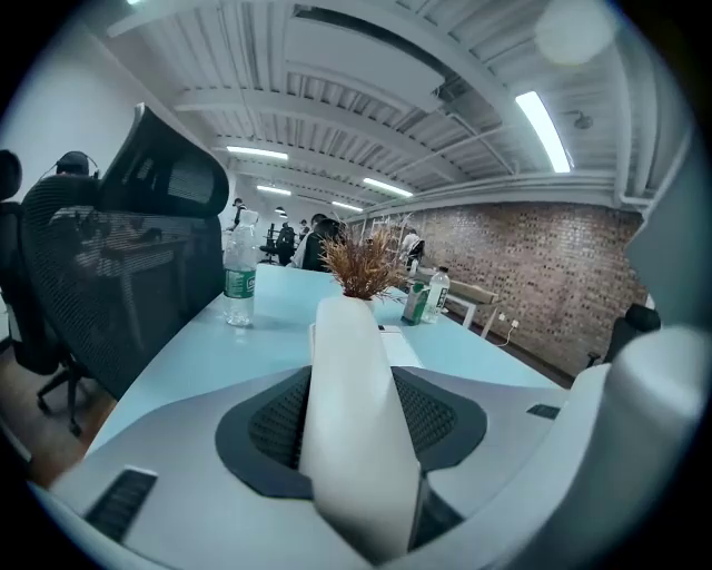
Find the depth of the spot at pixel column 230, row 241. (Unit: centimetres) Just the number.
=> 26.1
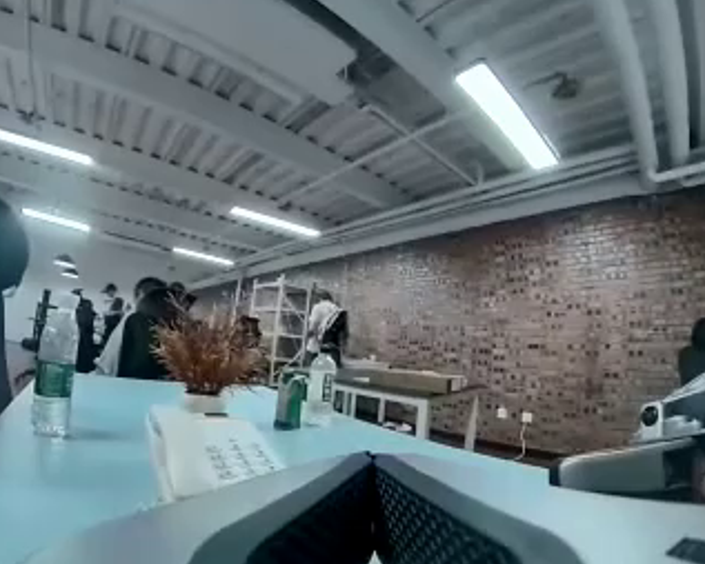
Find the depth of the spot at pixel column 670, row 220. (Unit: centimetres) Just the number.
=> 220.4
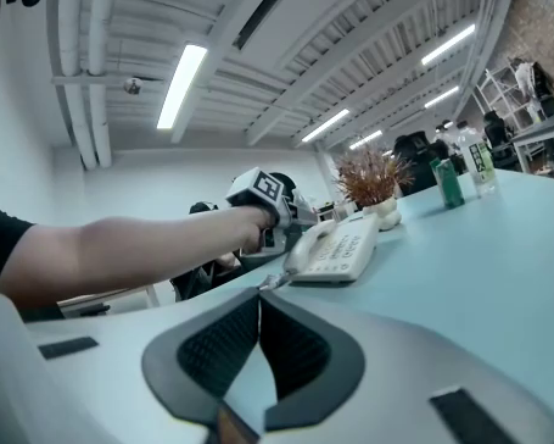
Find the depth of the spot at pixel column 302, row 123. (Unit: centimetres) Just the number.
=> 383.9
